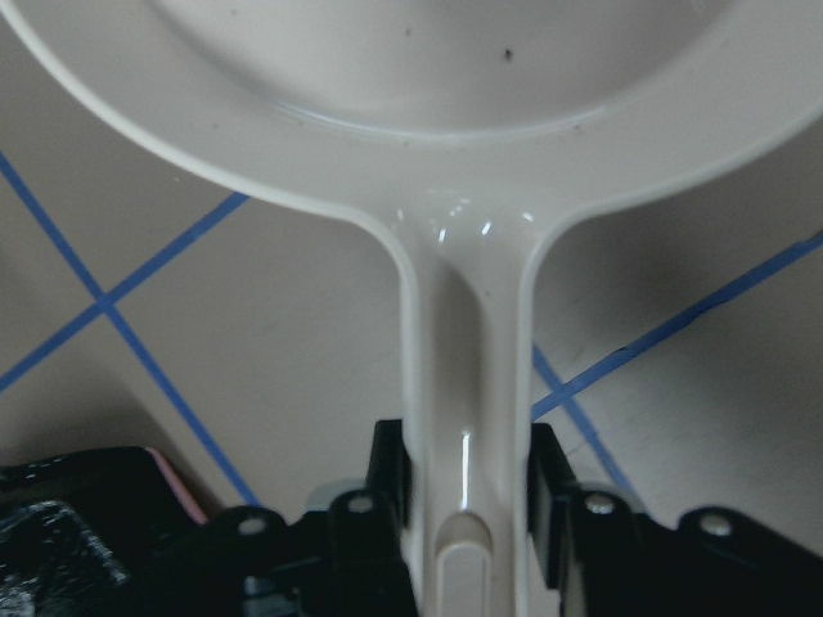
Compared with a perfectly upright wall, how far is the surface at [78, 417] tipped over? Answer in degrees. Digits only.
90
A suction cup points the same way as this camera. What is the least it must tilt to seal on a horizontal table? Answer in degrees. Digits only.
12
